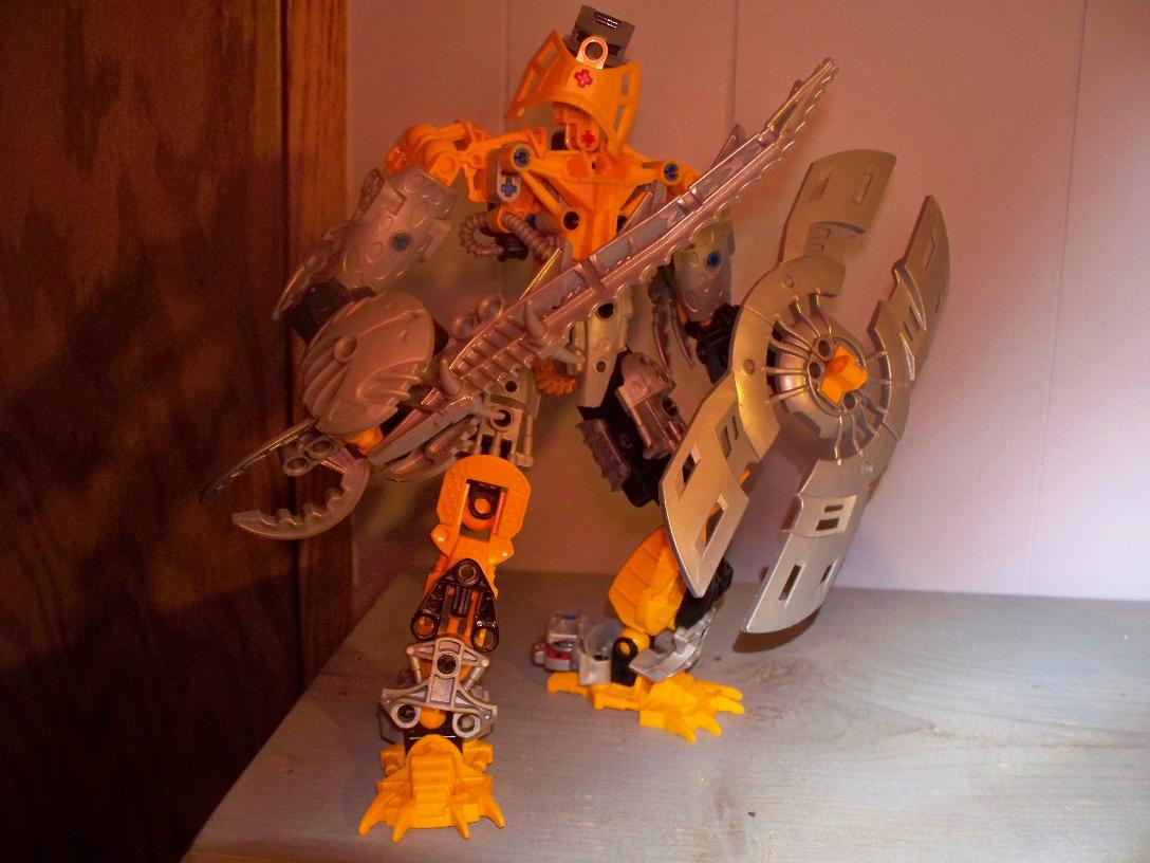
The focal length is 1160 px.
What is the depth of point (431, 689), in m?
0.303
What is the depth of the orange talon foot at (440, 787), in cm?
32.1
